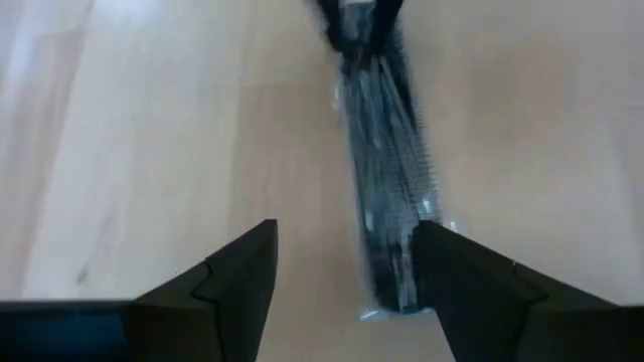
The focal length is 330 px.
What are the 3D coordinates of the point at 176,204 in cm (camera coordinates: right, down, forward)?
(-6.1, 1.1, 13.7)

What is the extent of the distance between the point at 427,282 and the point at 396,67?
0.085 meters

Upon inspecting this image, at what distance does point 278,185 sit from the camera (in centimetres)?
13.1

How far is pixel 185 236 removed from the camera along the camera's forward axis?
5.23 inches

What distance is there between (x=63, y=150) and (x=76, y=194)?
1.01 inches

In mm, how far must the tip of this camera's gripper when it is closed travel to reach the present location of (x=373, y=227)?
14

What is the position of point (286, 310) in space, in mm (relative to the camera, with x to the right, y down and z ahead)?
(-12, 47, 118)

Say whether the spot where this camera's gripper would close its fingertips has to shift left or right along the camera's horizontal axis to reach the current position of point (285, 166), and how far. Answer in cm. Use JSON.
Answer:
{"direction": "left", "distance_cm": 2.5}

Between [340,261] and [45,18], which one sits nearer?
[340,261]

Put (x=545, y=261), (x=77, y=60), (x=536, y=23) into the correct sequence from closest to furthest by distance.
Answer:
(x=545, y=261) → (x=536, y=23) → (x=77, y=60)

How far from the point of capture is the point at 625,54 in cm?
12.0

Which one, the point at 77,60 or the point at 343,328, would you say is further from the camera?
the point at 77,60

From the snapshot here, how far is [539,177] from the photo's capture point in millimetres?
114

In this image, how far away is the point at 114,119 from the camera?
0.156 metres

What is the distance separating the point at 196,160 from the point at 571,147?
5.70 inches

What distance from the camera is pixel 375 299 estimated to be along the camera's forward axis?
0.373ft

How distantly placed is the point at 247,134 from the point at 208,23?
65 mm

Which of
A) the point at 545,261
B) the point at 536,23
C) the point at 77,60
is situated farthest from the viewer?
the point at 77,60

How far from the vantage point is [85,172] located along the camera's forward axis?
15.1 centimetres

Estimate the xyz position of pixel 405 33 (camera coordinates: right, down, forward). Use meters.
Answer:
(0.036, -0.062, 0.139)

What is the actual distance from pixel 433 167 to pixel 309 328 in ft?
0.242

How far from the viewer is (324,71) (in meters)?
0.141

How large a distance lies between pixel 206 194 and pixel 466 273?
102 millimetres

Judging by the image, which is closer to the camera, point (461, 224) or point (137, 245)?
point (461, 224)

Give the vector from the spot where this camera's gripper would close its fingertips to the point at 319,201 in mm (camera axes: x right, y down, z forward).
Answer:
(-11, -10, 17)

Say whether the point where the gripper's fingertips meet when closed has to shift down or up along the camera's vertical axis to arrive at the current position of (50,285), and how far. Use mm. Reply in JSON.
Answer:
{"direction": "down", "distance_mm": 27}

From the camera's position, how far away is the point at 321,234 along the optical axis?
0.404 feet
